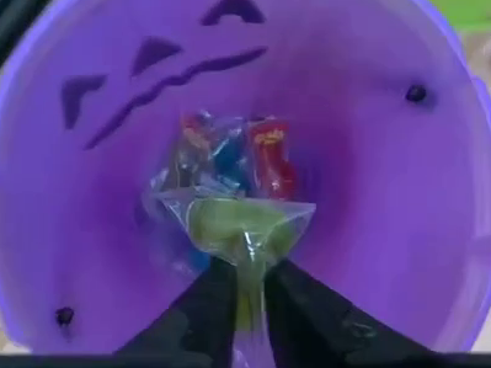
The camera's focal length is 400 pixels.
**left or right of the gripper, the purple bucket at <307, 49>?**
Right

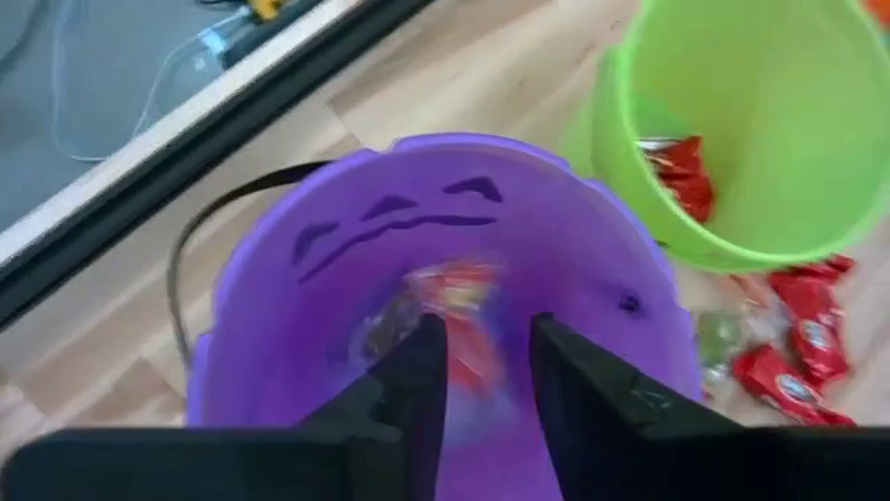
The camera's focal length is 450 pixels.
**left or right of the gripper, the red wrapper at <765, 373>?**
Right

